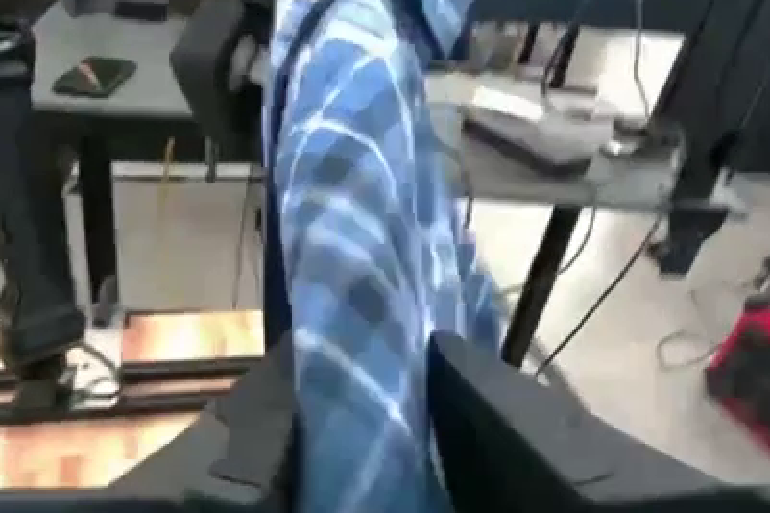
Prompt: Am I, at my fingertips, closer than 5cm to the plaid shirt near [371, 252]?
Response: yes

